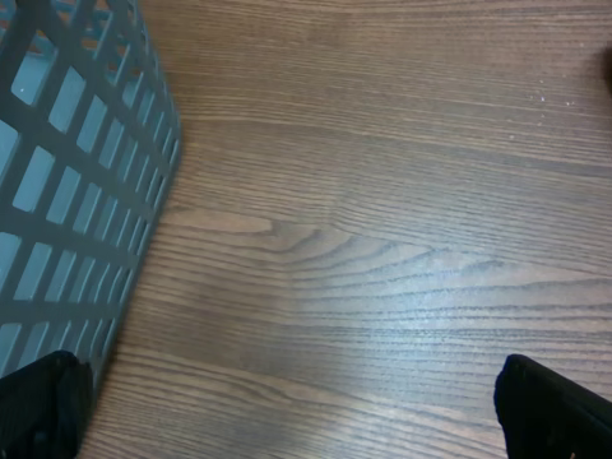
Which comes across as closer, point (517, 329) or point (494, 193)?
point (517, 329)

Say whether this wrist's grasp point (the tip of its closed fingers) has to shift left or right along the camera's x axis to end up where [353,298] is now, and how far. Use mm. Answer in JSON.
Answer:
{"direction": "right", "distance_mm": 44}

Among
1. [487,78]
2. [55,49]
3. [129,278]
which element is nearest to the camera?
[55,49]

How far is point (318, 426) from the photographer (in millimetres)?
313

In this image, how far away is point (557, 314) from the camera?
1.077 feet

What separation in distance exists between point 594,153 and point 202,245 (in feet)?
1.105

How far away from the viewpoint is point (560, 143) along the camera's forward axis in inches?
14.14

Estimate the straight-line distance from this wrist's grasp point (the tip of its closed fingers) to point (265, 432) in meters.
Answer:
0.250

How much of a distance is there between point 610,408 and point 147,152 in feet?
0.907

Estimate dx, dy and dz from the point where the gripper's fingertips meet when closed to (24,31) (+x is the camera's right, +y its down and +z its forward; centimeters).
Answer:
(-9.7, -10.7, 5.0)

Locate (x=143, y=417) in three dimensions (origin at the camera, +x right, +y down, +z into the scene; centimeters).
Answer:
(-12.8, 14.8, 31.6)

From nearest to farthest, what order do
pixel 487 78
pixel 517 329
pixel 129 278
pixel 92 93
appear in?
pixel 92 93
pixel 129 278
pixel 517 329
pixel 487 78

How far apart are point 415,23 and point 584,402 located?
0.389 m

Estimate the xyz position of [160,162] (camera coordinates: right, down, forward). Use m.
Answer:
(-0.112, -0.051, 0.310)

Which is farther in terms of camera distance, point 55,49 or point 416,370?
point 416,370

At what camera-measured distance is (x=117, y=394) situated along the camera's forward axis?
320 mm

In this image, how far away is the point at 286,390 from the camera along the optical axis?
0.319 meters

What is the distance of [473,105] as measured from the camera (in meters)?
0.369

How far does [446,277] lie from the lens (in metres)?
0.336

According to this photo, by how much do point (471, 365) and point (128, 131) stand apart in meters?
0.294

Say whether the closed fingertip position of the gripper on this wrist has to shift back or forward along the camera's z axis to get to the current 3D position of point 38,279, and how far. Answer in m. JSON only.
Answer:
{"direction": "forward", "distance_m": 0.095}

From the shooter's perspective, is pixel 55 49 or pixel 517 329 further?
pixel 517 329

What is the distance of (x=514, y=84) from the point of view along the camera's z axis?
37.3cm

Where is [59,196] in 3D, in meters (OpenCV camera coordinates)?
(-0.118, -0.016, 0.190)

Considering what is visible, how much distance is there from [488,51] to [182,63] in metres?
0.281

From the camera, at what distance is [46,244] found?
0.189m

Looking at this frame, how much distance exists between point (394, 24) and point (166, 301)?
0.323 meters
